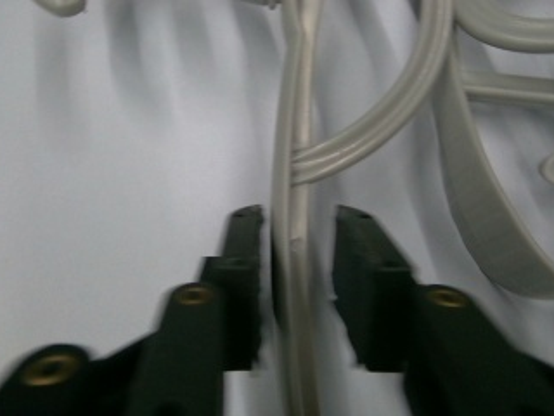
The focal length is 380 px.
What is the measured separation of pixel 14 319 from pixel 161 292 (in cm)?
4.6

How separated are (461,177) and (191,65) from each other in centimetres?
10.6

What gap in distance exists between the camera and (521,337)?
0.323 ft

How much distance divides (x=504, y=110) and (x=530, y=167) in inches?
0.93

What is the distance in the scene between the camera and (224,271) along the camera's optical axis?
70 mm

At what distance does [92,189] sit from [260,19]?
0.096 meters

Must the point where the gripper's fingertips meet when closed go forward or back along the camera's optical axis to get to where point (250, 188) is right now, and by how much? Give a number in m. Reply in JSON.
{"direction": "forward", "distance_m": 0.019}

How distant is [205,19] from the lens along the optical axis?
15.5 cm

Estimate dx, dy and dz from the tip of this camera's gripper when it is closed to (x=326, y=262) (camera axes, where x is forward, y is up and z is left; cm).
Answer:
(-1.1, -0.8, -0.9)

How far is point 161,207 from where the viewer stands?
128mm

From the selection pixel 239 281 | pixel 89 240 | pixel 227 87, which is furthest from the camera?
pixel 227 87

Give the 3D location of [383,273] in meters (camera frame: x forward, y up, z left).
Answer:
(0.069, -0.012, -0.019)

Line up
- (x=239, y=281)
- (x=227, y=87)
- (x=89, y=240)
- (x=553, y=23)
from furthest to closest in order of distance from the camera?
1. (x=227, y=87)
2. (x=89, y=240)
3. (x=553, y=23)
4. (x=239, y=281)

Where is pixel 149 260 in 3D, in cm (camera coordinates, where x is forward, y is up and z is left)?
(12.2, -1.7, 4.2)

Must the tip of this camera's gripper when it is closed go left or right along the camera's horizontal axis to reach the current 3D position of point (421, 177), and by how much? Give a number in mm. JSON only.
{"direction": "right", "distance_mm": 40}

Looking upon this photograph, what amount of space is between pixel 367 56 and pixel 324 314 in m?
0.107

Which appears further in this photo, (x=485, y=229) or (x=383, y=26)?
(x=383, y=26)

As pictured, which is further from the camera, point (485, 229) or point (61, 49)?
point (61, 49)

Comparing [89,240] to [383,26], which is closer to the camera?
[89,240]

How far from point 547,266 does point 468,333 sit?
0.051 metres

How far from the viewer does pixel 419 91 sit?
0.306ft

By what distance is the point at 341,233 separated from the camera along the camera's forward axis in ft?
0.290

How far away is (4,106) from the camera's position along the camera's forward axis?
0.136 m

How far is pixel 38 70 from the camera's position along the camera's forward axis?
0.142 meters

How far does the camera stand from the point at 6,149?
0.131 m

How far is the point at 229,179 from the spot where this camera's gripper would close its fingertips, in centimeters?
3.3

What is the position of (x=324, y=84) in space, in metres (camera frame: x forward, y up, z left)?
(0.144, 0.047, -0.018)
